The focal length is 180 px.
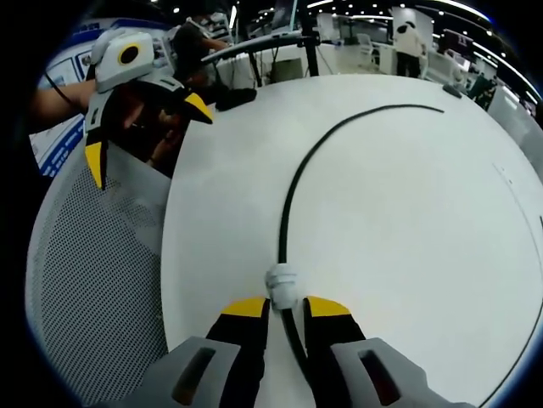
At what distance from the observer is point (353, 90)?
1.048 feet

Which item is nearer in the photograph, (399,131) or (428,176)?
(428,176)

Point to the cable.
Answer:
(332, 131)

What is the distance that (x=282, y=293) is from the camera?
0.370ft

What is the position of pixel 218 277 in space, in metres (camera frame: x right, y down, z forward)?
(-0.053, 0.058, 0.144)

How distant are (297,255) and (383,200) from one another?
10.1 cm

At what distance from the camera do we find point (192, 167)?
246 millimetres

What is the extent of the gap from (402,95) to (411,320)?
47.0cm

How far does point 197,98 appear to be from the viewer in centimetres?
17.2

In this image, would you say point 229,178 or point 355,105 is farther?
point 355,105

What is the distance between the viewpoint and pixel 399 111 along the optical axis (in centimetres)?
25.0

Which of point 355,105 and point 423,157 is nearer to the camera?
point 423,157

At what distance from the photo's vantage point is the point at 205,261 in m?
0.15

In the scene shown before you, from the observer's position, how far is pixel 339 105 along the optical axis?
0.909 feet

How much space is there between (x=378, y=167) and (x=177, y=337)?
272 millimetres

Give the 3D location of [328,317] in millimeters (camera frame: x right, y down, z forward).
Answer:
(25, 53, 76)

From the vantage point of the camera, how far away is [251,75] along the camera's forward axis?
3.864 feet

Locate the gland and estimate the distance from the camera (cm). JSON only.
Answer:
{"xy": [282, 286], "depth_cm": 11.5}

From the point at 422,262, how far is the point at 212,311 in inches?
7.30
